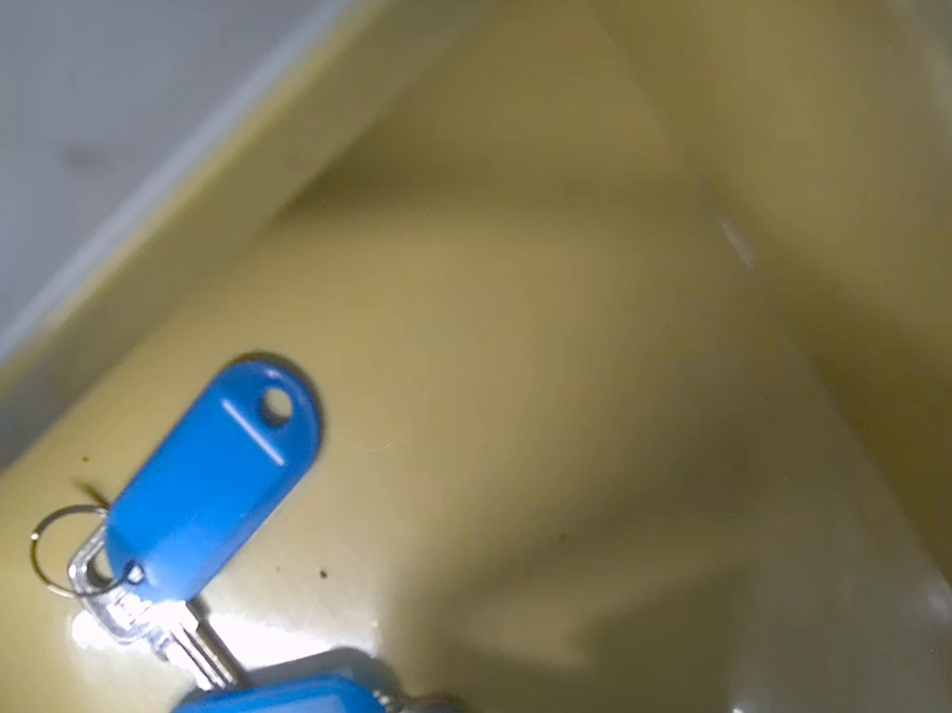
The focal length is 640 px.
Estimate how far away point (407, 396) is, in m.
0.112
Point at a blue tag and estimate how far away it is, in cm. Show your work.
Pixel: (200, 497)
Edges: (123, 586), (299, 378)
Span in pixels = sqrt((299 - 123)^2 + (586 - 378)^2) = 272 px
True span: about 5.4 cm
Distance from the camera = focal length * true span / span in pixels = 640 * 5.4 / 272 = 12.7 cm
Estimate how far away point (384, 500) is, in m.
0.116
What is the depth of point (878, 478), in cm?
9.6
